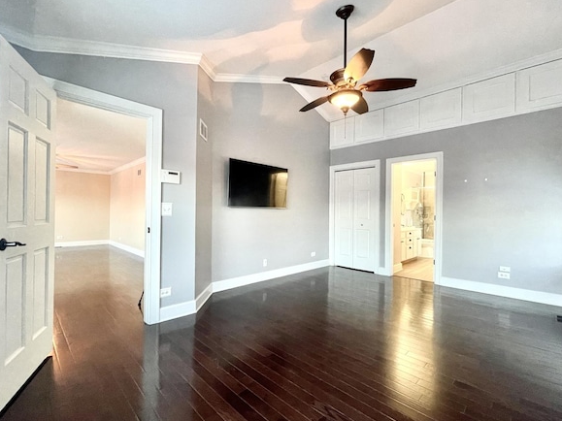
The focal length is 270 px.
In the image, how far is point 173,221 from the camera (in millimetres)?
3011

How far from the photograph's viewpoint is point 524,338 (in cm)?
257

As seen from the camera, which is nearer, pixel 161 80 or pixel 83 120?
pixel 161 80

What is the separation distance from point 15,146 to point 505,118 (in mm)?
5381

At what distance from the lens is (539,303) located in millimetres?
3505

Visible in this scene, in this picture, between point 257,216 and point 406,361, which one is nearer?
point 406,361

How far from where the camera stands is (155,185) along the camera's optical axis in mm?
2886

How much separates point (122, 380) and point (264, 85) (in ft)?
13.8

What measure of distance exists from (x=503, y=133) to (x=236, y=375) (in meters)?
4.60

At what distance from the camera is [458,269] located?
423 centimetres

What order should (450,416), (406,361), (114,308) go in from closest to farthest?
1. (450,416)
2. (406,361)
3. (114,308)

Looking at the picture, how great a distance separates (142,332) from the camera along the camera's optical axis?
2.68 meters

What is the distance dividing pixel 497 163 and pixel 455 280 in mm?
1864

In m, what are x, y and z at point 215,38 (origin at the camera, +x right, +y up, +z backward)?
(-0.68, 1.81, -2.89)

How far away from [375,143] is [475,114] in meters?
1.60

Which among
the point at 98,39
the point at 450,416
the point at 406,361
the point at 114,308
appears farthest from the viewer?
the point at 114,308

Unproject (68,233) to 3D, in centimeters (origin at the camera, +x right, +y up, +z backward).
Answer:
(-669, -72, -869)

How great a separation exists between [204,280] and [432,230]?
6.36 meters

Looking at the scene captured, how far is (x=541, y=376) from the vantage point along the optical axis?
196 cm

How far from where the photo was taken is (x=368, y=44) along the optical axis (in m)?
3.65

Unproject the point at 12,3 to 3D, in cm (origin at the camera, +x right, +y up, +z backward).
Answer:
(-202, 156, -209)

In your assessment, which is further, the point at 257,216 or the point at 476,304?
the point at 257,216

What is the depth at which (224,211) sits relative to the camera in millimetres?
4049
